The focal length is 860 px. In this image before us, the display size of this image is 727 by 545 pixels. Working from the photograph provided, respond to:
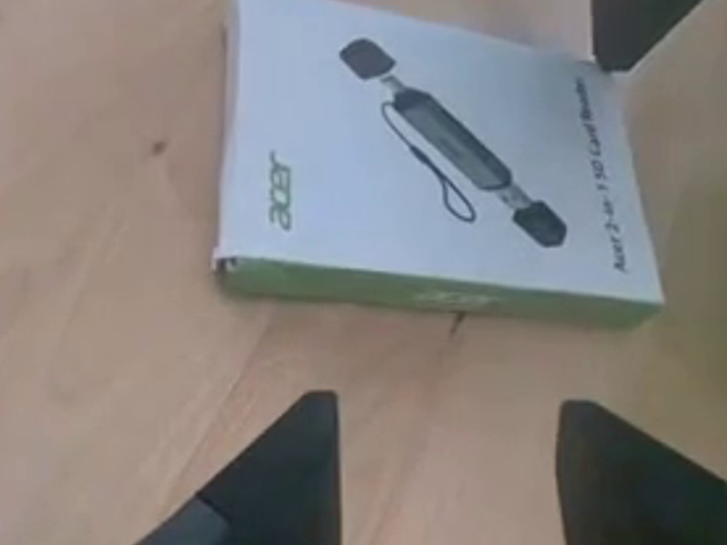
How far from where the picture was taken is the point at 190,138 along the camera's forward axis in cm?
21.7

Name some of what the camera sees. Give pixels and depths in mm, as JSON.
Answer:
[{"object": "white printed card box", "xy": [428, 148], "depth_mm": 222}]

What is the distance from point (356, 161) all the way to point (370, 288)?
0.105 ft

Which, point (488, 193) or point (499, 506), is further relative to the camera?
point (488, 193)

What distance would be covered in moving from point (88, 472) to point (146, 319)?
0.036 meters

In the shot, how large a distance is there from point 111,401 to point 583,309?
12.2 centimetres

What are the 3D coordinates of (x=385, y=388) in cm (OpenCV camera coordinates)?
(0.6, 2.8, 20.3)

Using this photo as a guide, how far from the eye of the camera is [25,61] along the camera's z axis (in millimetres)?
211

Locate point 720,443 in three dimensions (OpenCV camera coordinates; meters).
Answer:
(0.098, 0.047, 0.229)

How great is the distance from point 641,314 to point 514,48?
0.085m

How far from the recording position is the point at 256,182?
0.201m

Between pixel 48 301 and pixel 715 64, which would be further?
pixel 715 64

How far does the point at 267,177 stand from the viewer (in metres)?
0.202

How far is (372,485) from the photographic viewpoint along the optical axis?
0.190 meters

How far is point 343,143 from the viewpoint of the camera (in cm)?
21.4

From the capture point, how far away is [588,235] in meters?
0.227

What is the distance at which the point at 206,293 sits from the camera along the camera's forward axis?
0.652ft

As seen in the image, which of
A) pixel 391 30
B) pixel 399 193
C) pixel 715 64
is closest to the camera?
pixel 399 193
